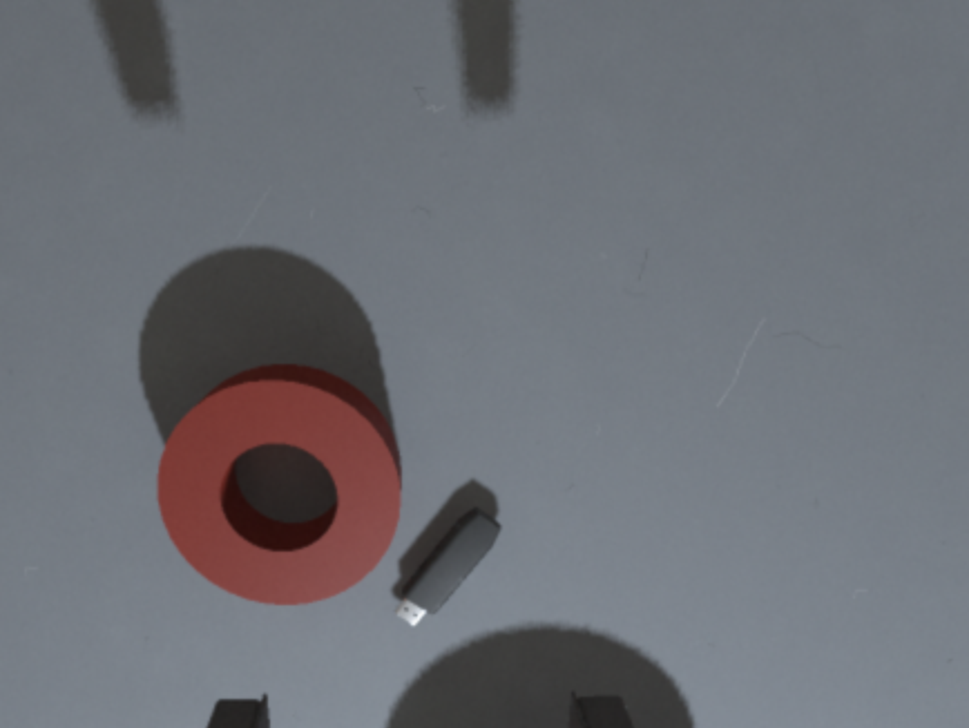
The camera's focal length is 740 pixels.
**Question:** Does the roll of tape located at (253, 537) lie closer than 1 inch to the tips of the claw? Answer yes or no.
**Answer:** No.

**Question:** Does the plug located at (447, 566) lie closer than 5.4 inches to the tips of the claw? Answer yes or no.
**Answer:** Yes.

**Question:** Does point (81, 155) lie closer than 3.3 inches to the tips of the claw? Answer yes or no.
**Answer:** No.

